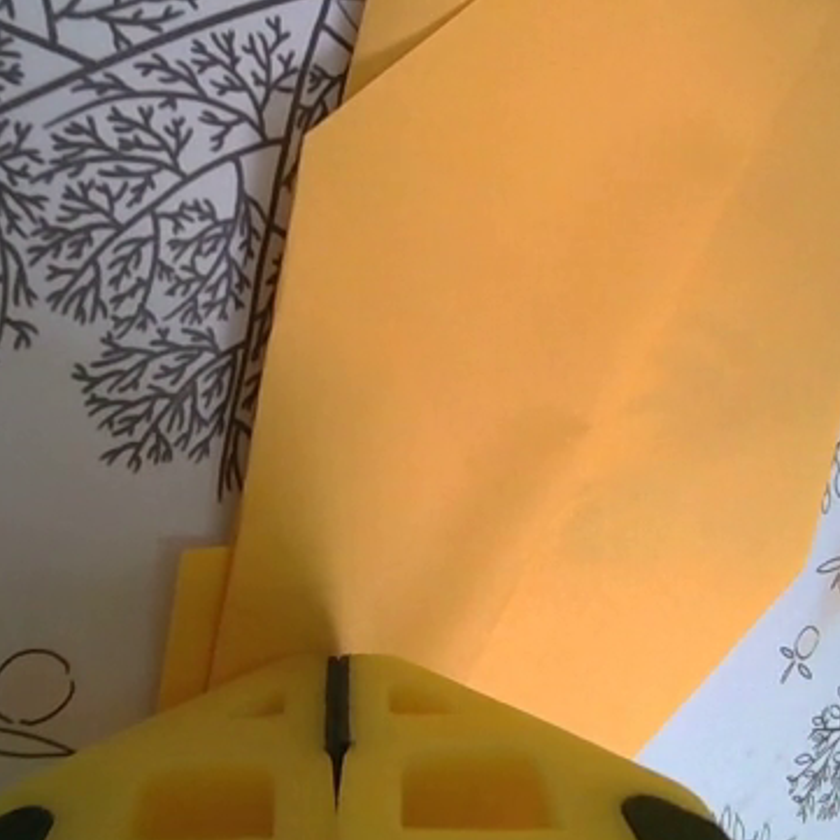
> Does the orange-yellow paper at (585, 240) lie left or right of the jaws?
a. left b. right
b
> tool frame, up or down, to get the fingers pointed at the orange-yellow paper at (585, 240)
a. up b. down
a
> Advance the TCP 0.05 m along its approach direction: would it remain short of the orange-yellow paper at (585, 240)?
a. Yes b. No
b
